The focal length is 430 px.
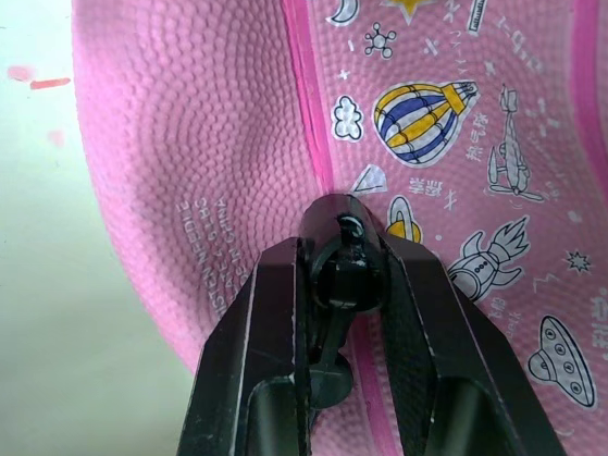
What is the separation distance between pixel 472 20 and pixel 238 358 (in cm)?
7.9

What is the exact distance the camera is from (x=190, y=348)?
91 millimetres

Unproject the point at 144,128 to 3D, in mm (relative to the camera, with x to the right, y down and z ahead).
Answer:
(-29, -18, 77)

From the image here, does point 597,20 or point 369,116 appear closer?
point 597,20

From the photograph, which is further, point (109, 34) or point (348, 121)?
point (348, 121)

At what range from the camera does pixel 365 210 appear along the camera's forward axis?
0.313ft

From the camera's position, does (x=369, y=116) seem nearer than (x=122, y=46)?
No

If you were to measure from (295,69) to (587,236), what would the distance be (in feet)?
0.225

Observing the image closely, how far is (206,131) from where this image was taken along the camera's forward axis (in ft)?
0.274

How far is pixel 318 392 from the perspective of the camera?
92mm

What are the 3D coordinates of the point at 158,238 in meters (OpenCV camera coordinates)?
(-0.029, 0.002, 0.084)

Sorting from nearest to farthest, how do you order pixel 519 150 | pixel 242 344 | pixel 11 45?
1. pixel 242 344
2. pixel 519 150
3. pixel 11 45

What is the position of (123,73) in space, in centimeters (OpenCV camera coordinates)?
(-3.2, -2.7, 7.4)

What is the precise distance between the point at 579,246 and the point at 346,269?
4.6 centimetres

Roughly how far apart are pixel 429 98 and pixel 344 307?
5.0cm

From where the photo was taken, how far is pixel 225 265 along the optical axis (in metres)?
0.094

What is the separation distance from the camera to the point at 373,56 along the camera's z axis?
9.4 cm

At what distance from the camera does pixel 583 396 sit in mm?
82

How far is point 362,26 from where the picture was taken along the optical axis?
0.299 ft

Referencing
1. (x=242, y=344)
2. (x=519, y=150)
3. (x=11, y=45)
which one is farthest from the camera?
(x=11, y=45)

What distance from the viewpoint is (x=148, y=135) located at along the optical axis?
0.078 meters

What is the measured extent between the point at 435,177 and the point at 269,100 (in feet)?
0.136

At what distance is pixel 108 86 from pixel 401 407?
7.7 centimetres
